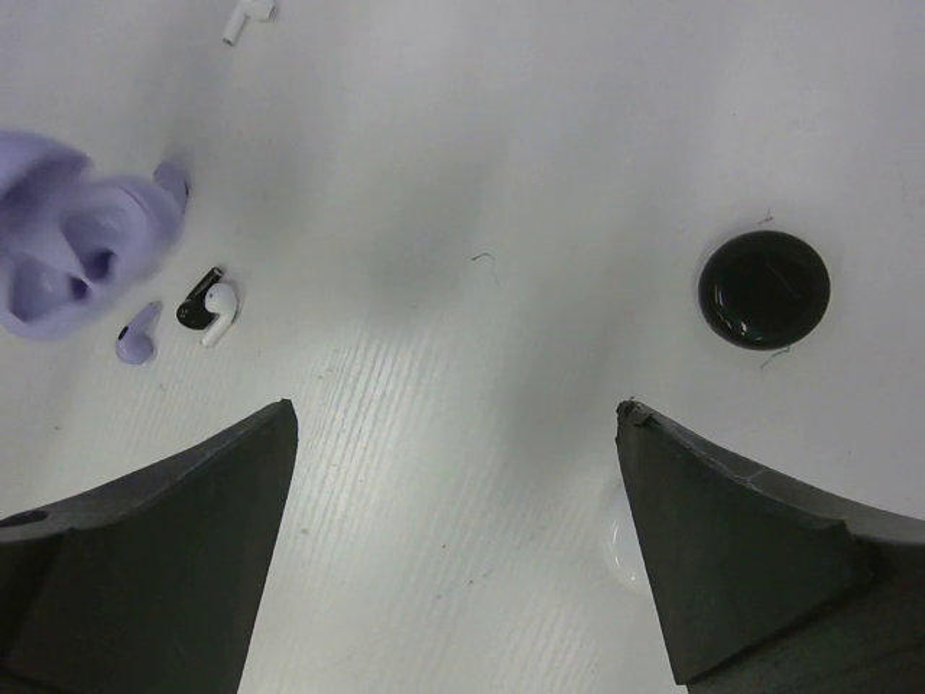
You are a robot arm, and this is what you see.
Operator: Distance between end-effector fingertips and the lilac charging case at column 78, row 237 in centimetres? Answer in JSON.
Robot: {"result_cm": 9.7}
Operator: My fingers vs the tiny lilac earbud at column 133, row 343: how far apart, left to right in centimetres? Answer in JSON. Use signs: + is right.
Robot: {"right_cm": -16.4}
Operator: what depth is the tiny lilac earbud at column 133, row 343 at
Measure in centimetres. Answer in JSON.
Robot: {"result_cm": 28.3}
